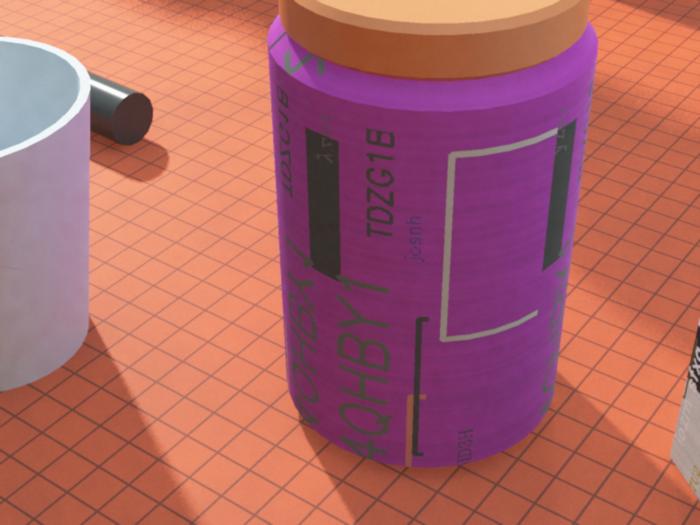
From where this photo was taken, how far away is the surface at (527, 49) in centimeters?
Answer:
Depth: 26.9 centimetres.
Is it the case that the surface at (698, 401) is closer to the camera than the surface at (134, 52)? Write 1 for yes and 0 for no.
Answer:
1
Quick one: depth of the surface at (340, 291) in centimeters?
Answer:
Somewhere near 31.0 centimetres.
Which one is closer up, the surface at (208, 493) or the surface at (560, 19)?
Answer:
Pretty sure it's the surface at (560, 19).
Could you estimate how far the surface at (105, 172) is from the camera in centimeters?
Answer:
Looks like 49.2 centimetres.
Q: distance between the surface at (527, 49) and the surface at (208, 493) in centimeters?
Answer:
I'd say 16.3 centimetres.
